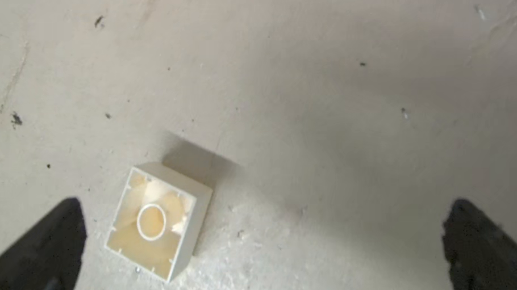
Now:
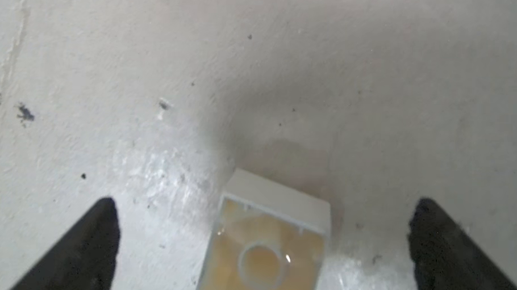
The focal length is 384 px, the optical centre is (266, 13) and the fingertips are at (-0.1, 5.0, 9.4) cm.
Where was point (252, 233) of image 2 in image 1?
[148, 197]
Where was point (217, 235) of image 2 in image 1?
[124, 197]
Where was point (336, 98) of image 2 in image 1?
[221, 112]
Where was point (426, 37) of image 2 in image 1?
[282, 71]
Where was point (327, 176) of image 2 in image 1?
[211, 169]
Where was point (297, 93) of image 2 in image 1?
[196, 108]
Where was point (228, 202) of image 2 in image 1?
[134, 175]
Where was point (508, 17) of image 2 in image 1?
[335, 58]
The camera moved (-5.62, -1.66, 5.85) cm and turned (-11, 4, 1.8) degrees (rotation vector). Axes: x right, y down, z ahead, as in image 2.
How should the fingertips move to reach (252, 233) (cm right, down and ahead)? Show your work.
In image 1: (148, 197)
Lens distortion: small
Without the rotation = (148, 197) rotated by (11, -4, -1.8) degrees = (132, 120)
Disparity in x = 132 - 252 = -120 px
Pixels from centre = 132 - 266 = -134 px
Depth = (focal length * move right - pixels from centre * move ahead) / disparity = (384 * (-5.62) - (-134) * 5.85) / (-120) = (-2158.08 - (-783.9)) / (-120) = -1374.18 / (-120) = 11.5 cm
Right of the camera ~ -0.4 cm
Down from the camera ~ 6.2 cm
Offset = (right, down, depth) - fingertips = (-0.4, 6.2, 11.5) - (-0.1, 5.0, 9.4) = (-0.3, 1.2, 2.1) cm
Would closing now pinch that exact spot? no
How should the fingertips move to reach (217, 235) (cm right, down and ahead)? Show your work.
In image 1: (124, 197)
Lens distortion: small
Without the rotation = (124, 197) rotated by (11, -4, -1.8) degrees = (108, 121)
Disparity in y = 121 - 235 = -114 px
Pixels from centre = 121 - 13 = 108 px
Depth = (focal length * move down - pixels from centre * move ahead) / disparity = (384 * (-1.66) - 108 * 5.85) / (-114) = (-637.44 - 631.8) / (-114) = -1269.24 / (-114) = 11.1 cm
Right of the camera ~ -1.4 cm
Down from the camera ~ 6.0 cm
Offset = (right, down, depth) - fingertips = (-1.4, 6.0, 11.1) - (-0.1, 5.0, 9.4) = (-1.3, 1.0, 1.7) cm
Would closing now pinch that exact spot? maybe
